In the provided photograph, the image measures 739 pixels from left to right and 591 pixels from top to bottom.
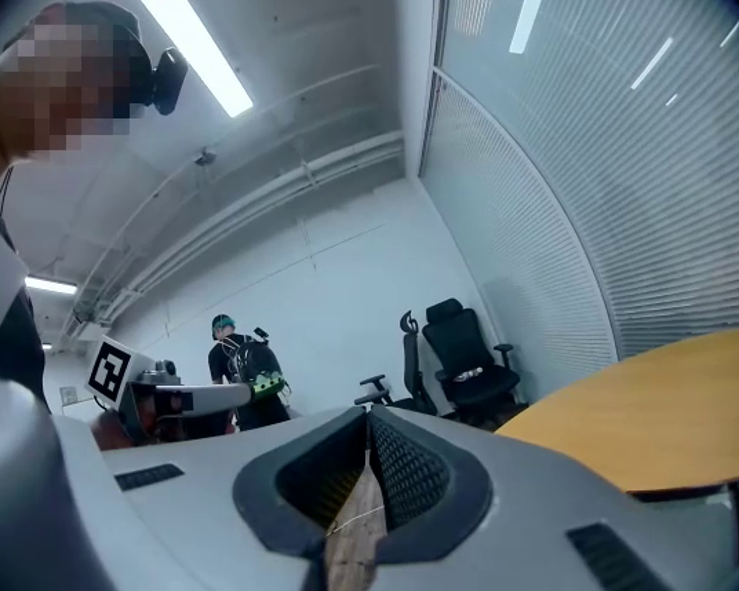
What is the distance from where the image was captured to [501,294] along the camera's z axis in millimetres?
1390

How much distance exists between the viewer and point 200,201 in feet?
6.92

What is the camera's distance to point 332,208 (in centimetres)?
229.3

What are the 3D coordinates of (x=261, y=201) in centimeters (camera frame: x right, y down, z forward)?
(-109.0, -95.8, 189.3)

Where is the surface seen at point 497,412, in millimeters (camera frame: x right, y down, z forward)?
(1045, 947, 1410)

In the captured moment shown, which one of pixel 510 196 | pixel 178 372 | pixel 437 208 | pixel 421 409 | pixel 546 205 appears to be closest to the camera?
pixel 546 205

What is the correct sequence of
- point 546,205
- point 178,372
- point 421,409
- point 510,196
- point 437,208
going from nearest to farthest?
1. point 546,205
2. point 510,196
3. point 421,409
4. point 437,208
5. point 178,372

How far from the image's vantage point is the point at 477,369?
1.63m

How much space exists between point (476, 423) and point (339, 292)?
5.806ft

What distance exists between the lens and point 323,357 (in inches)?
78.34

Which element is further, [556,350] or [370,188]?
[370,188]

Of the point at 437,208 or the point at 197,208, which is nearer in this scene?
the point at 437,208

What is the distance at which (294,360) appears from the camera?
2.02 metres

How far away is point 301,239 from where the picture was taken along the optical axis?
7.438ft

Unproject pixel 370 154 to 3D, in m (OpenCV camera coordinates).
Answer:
(0.008, -1.403, 1.877)

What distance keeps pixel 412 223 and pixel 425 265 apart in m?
0.47

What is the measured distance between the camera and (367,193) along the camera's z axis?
7.456ft

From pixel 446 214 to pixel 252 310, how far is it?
2231mm

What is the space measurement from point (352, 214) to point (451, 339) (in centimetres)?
166.1

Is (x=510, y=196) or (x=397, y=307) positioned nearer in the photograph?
(x=510, y=196)

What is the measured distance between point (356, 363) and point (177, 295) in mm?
2749

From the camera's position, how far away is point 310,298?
211.9cm

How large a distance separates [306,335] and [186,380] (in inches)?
75.21
